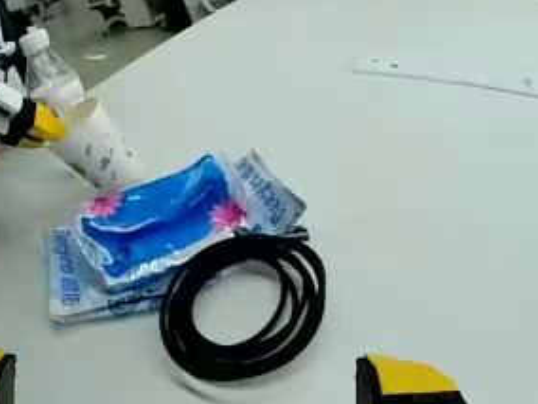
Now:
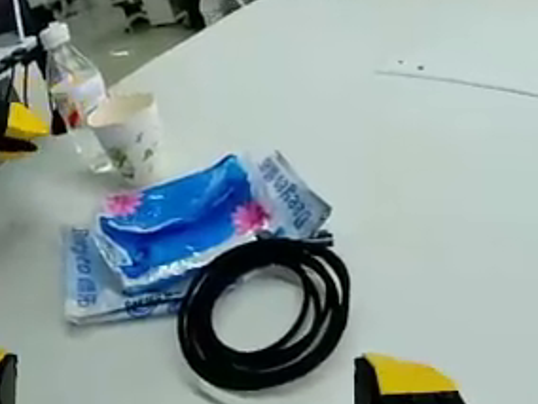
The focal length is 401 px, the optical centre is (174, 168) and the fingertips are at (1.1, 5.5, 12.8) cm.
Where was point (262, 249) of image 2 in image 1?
[240, 245]
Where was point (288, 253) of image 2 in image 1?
[265, 248]
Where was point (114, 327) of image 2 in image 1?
[98, 324]
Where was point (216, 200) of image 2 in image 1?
[194, 199]
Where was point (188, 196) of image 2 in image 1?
[166, 196]
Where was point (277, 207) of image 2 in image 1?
[253, 205]
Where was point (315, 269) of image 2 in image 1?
[291, 263]
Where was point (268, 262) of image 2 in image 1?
[245, 258]
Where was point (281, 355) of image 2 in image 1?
[260, 347]
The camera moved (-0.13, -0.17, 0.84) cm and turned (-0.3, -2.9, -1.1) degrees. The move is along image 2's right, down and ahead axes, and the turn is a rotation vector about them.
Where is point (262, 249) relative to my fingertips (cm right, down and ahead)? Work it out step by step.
Match in image 1: (240, 245)
Lens distortion: small
Corrected for the turn = (240, 245) rotated by (0.3, 2.9, 1.1) degrees = (259, 245)
Parallax in y = 245 - 249 = -4 px, too small to triangulate
Depth by eye ~ 27.0 cm
Right of the camera ~ 6.1 cm
Down from the camera ~ 5.6 cm
Offset = (right, down, depth) - fingertips = (6.1, 5.6, 27.0) - (1.1, 5.5, 12.8) = (5.0, 0.1, 14.2) cm
Between the fingers? no
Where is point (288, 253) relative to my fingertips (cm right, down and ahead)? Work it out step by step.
Match in image 1: (265, 248)
Lens distortion: small
Corrected for the turn = (265, 248) rotated by (0.3, 2.9, 1.1) degrees = (285, 249)
Parallax in y = 249 - 253 = -4 px, too small to triangulate
Depth by eye ~ 26.2 cm
Right of the camera ~ 7.8 cm
Down from the camera ~ 5.8 cm
Offset = (right, down, depth) - fingertips = (7.8, 5.8, 26.2) - (1.1, 5.5, 12.8) = (6.7, 0.3, 13.4) cm
Between the fingers? no
